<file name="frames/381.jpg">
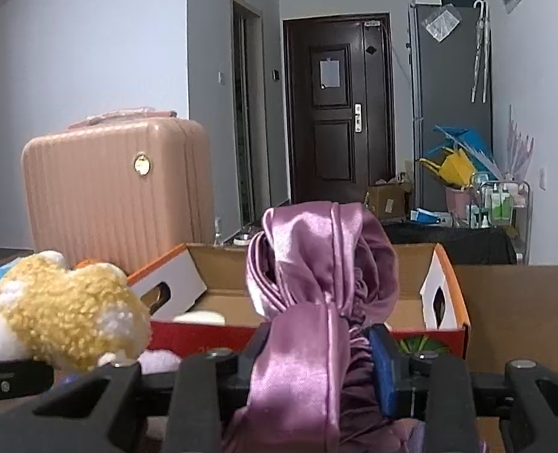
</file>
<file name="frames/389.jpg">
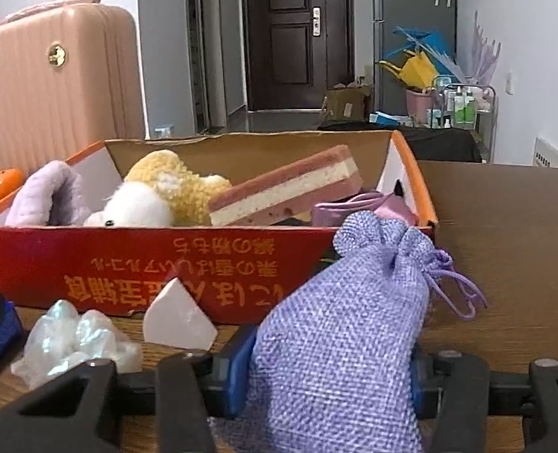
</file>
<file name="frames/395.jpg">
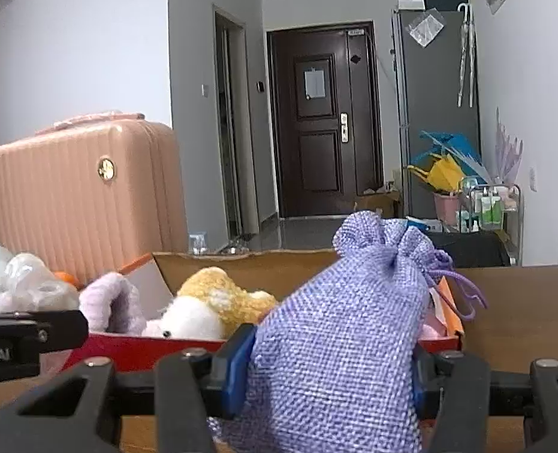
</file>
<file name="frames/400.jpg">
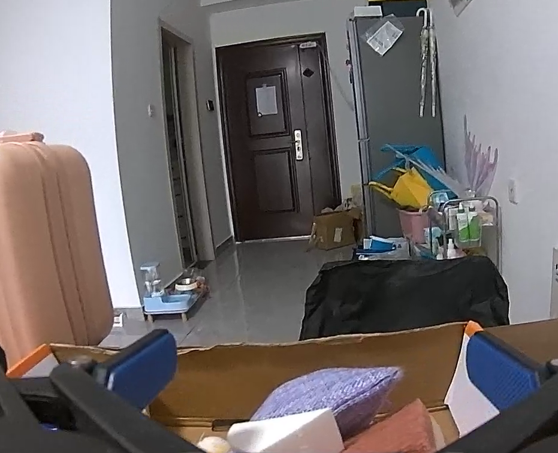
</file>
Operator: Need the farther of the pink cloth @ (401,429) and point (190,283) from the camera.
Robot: point (190,283)
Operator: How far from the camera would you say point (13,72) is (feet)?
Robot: 8.4 ft
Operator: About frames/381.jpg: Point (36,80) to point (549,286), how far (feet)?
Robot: 12.1 ft
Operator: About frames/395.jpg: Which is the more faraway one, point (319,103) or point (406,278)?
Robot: point (319,103)
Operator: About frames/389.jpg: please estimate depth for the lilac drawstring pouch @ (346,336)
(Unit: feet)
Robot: 0.4 ft
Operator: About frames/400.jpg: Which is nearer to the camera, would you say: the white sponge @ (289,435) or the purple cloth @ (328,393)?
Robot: the white sponge
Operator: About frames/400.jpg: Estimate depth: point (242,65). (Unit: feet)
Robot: 14.8 ft
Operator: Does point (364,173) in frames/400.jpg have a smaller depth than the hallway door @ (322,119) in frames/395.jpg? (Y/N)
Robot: Y
